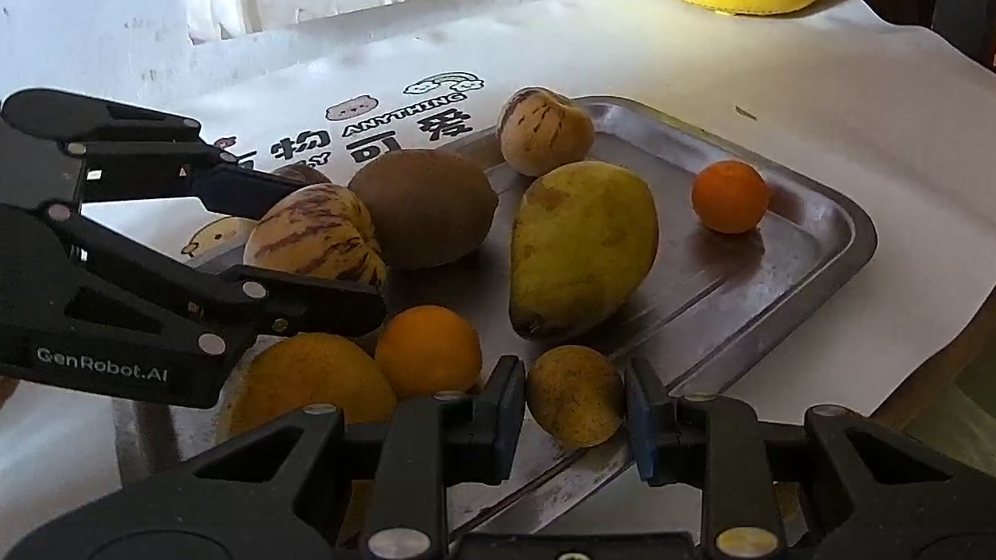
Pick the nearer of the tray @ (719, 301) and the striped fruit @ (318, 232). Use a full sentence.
Between the tray @ (719, 301) and the striped fruit @ (318, 232), the one more in the foreground is the striped fruit.
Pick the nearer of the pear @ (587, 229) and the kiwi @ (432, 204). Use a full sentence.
Between the pear @ (587, 229) and the kiwi @ (432, 204), the one more in the foreground is the pear.
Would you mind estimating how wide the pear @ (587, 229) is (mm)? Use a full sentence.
The width of the pear @ (587, 229) is 48mm.
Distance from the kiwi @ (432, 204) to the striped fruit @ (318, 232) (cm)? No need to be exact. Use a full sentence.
As the crow flies, the striped fruit @ (318, 232) to the kiwi @ (432, 204) is 5cm.
